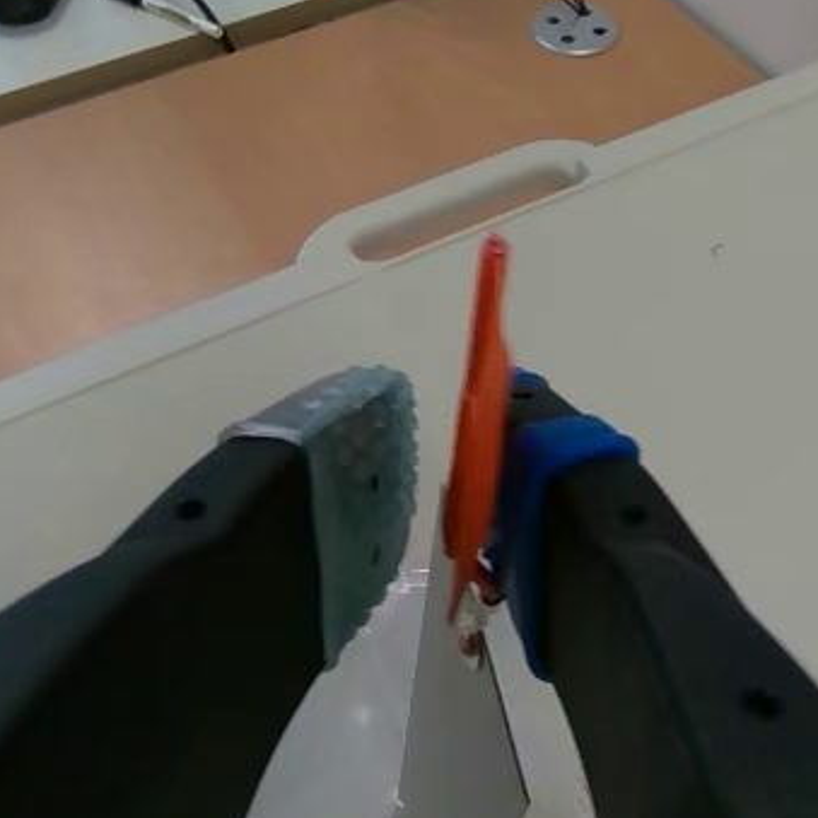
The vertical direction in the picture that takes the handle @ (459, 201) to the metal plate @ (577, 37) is up.
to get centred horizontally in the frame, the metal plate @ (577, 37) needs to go left.
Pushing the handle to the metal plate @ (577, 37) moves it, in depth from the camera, farther
